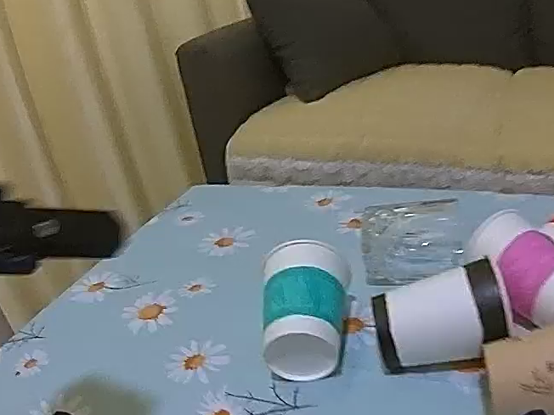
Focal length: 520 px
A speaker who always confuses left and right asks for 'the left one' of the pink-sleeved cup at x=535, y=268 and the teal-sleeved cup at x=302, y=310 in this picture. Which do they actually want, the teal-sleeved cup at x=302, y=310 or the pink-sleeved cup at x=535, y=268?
the pink-sleeved cup
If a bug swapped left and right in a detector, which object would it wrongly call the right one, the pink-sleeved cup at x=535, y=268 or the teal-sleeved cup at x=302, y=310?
the teal-sleeved cup
